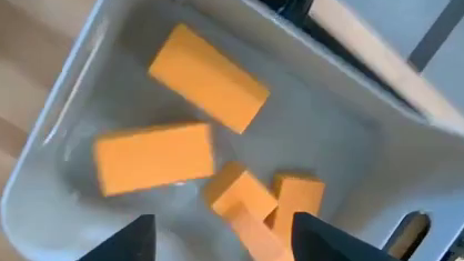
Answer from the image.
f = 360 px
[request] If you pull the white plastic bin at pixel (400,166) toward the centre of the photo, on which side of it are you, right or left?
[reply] Left.
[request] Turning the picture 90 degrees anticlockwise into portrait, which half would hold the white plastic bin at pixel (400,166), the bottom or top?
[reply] Top.
